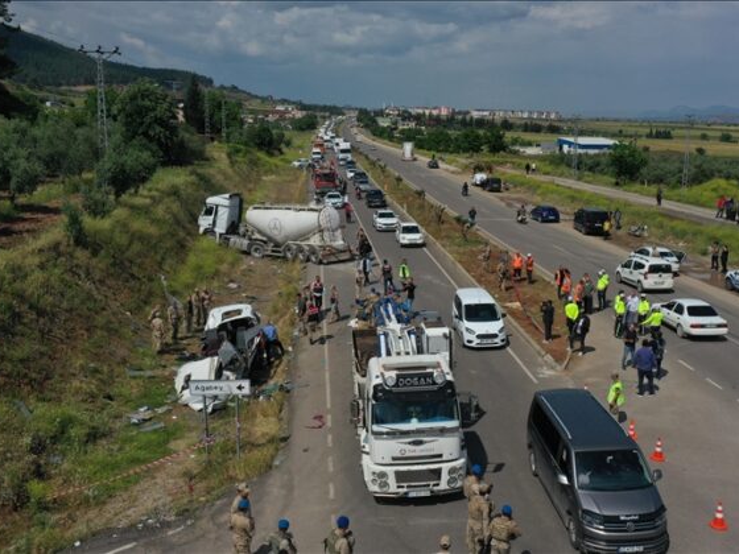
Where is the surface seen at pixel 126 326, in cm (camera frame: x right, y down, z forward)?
(-890, 181, 2573)

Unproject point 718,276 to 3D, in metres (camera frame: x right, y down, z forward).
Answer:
(18.28, -0.04, 35.03)

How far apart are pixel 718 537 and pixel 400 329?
26.4 feet

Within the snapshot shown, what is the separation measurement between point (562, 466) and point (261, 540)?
5620 millimetres

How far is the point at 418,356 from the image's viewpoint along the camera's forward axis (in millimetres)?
14596

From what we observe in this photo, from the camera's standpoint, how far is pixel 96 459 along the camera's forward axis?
54.3 feet

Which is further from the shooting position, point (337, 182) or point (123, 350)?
point (337, 182)

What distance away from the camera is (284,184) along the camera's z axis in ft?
256

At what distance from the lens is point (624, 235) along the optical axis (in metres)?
47.9

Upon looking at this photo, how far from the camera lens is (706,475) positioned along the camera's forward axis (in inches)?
556

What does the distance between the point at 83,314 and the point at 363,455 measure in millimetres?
14612

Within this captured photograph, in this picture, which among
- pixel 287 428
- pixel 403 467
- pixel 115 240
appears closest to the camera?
pixel 403 467

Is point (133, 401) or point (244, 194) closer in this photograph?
point (133, 401)

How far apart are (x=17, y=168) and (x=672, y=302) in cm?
3029

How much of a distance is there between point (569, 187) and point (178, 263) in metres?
45.7

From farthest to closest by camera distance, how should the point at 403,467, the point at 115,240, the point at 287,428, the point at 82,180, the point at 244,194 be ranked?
the point at 244,194 → the point at 82,180 → the point at 115,240 → the point at 287,428 → the point at 403,467

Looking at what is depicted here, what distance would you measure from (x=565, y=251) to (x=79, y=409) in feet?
100

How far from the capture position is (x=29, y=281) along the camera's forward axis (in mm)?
22934

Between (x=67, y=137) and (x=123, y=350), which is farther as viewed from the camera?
(x=67, y=137)

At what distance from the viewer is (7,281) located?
22.0 m

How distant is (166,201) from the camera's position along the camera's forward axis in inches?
1701

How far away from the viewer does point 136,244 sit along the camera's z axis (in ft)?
109

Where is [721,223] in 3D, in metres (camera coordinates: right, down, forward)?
(23.86, -3.63, 45.39)
